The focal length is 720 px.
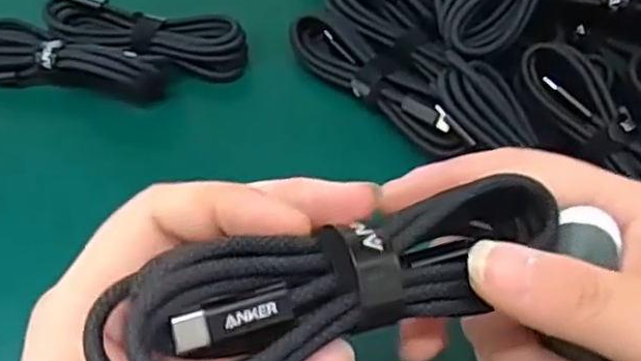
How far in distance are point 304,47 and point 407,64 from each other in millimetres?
54

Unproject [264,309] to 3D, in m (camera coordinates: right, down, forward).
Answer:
(-0.012, 0.028, 0.156)

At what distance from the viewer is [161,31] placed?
37.4 cm

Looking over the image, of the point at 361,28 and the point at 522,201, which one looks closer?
the point at 522,201

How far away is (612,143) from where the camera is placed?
0.311 m

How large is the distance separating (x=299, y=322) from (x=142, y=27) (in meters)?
0.262

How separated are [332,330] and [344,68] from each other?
0.717 ft

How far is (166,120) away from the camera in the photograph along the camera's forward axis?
0.388 m

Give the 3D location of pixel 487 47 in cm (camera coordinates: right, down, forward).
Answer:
(7.3, -5.9, 31.6)

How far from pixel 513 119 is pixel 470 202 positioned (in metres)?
0.138

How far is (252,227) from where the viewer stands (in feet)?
0.551

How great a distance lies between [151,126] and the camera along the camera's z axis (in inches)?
15.30

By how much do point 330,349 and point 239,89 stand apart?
0.812 feet

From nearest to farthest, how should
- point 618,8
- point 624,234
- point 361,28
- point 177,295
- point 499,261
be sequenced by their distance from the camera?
point 177,295 → point 499,261 → point 624,234 → point 618,8 → point 361,28

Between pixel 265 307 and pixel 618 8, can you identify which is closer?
pixel 265 307

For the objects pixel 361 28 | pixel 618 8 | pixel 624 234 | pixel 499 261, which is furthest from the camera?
pixel 361 28

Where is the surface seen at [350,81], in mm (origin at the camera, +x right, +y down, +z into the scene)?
(15, -50, 358)

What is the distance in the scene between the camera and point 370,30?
370 millimetres

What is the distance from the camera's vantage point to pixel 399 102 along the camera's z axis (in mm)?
342

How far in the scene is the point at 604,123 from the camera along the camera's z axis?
31.2 centimetres

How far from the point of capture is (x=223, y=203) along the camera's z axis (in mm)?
169

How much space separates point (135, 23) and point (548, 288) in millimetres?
283

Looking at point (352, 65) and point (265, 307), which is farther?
point (352, 65)
